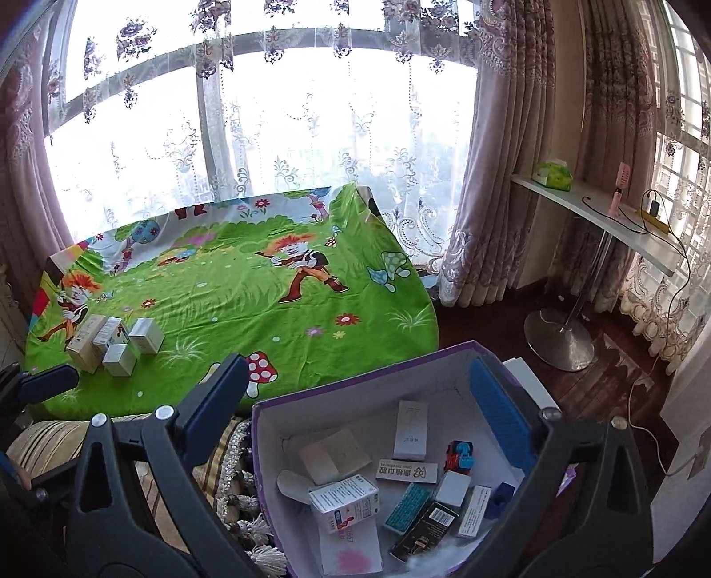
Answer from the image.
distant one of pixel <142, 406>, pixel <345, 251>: pixel <345, 251>
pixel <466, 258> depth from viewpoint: 1.036 m
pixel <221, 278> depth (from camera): 0.501 m
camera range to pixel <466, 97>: 0.817 m
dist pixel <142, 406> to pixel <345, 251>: 0.458 m
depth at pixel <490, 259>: 1.048 m
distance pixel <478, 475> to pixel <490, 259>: 0.926 m
